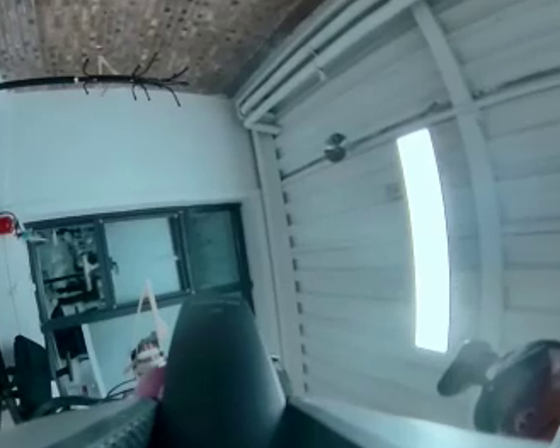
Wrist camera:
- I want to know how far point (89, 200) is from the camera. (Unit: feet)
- 5.8 feet.
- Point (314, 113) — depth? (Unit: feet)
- 8.0 feet.
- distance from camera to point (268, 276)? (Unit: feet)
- 8.8 feet.
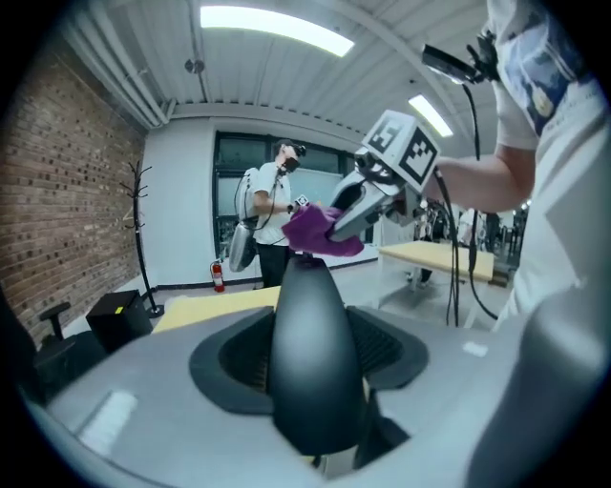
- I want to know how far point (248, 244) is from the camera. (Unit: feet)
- 3.5 feet.
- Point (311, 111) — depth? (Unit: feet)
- 6.6 feet.
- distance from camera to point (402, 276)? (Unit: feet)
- 7.6 feet.
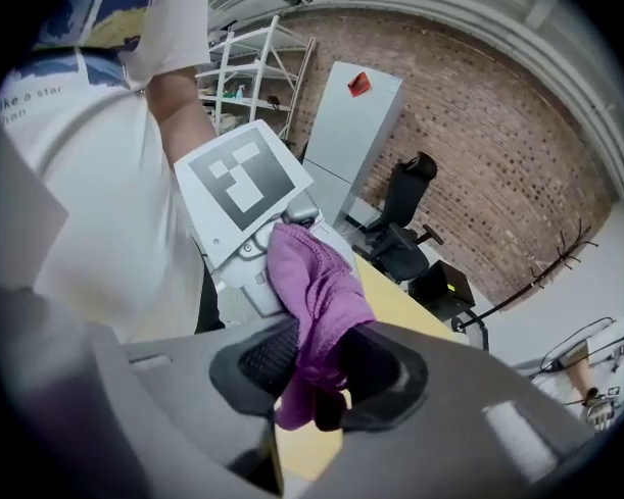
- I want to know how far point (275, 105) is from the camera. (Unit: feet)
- 4.7 feet.
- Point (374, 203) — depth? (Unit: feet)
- 5.7 feet.
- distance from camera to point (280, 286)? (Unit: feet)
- 0.3 feet.
